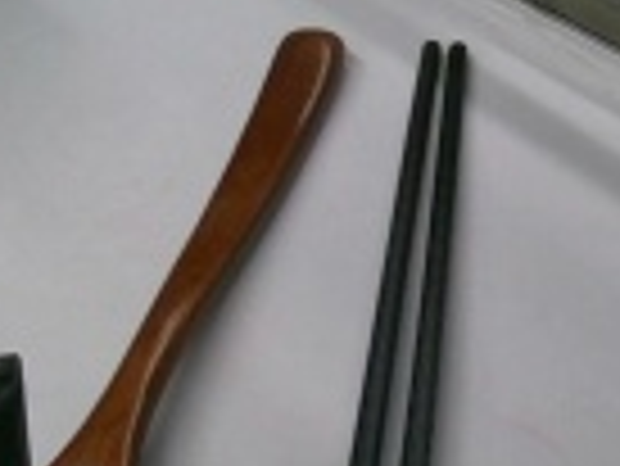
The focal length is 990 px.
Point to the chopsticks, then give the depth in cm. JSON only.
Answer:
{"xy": [432, 296], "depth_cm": 18.3}

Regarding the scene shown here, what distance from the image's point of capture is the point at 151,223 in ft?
0.703

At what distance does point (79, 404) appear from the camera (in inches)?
7.42

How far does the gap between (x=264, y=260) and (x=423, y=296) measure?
0.035 metres

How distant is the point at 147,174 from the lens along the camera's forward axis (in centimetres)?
22.4

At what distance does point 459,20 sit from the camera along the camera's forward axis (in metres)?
0.232

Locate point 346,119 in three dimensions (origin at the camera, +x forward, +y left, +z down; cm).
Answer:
(22.0, -0.9, -2.4)

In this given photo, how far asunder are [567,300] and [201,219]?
0.245 feet

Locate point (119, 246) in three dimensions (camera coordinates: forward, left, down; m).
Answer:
(0.212, 0.039, 0.003)

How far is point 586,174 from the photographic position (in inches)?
7.68

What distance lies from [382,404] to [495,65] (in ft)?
0.289

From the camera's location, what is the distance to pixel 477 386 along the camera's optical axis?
17.1 cm

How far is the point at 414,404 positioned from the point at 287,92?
0.081 meters

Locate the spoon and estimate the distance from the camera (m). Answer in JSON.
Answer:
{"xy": [201, 282], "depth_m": 0.189}

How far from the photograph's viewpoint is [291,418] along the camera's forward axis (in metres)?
0.176

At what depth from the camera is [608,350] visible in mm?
169
